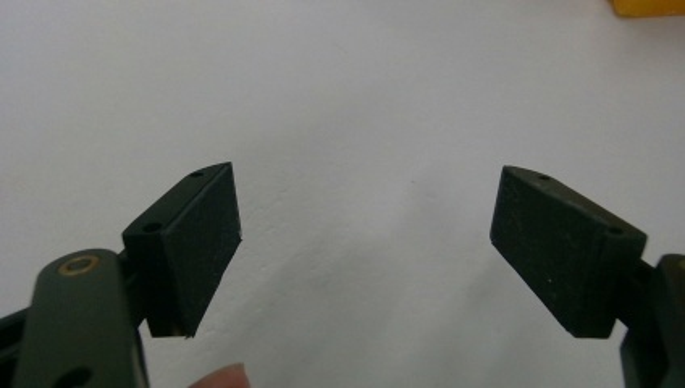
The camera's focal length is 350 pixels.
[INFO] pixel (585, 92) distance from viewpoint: 16.9 centimetres.
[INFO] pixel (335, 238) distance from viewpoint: 13.8 centimetres.
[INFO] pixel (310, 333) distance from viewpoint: 12.2 centimetres.
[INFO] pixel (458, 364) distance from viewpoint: 11.6 centimetres.
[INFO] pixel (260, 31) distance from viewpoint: 19.6 centimetres.
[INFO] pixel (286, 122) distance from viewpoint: 16.6 centimetres.
